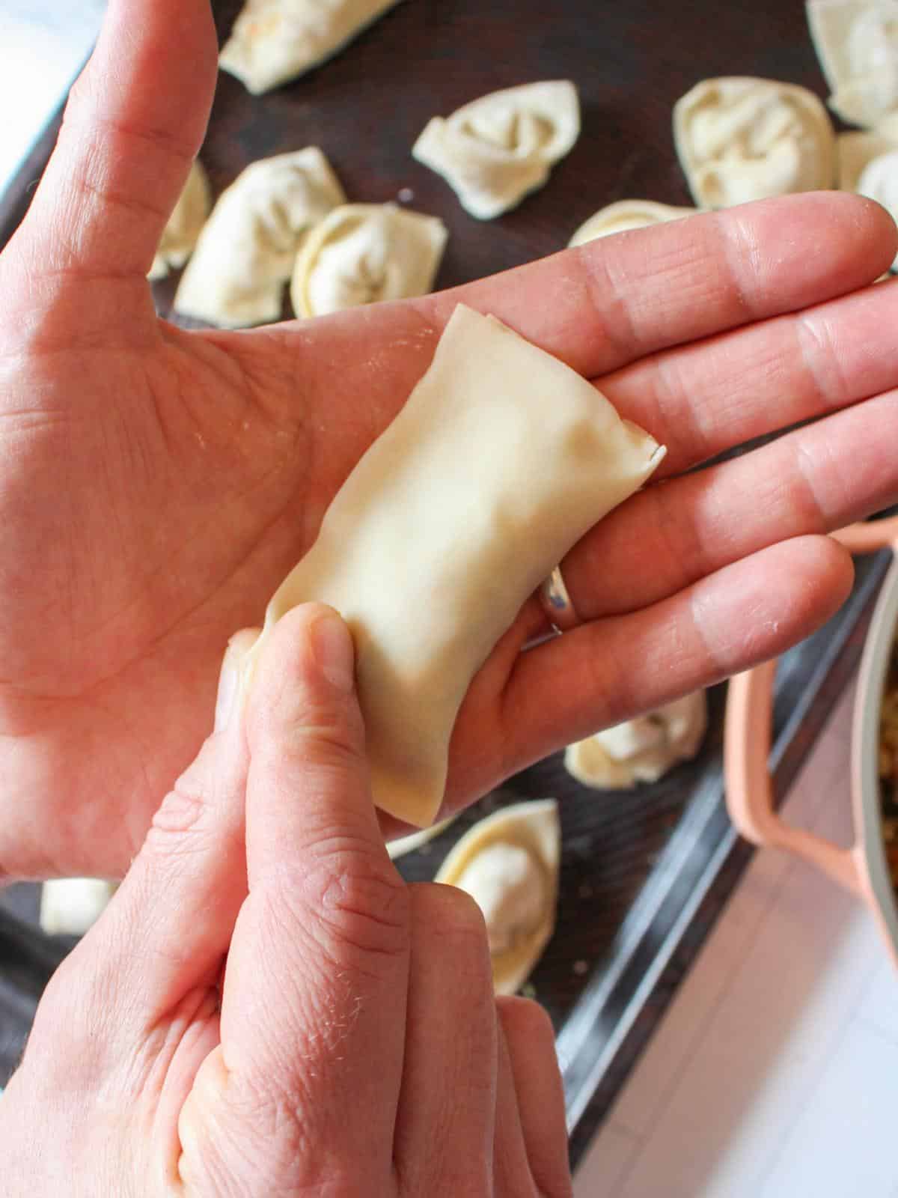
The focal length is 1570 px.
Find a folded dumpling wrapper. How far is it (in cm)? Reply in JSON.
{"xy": [460, 534], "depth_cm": 26.5}
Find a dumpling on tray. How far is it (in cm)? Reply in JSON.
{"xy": [512, 883], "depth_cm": 33.4}
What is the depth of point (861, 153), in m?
0.372
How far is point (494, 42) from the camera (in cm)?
37.5
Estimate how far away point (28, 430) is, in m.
0.250
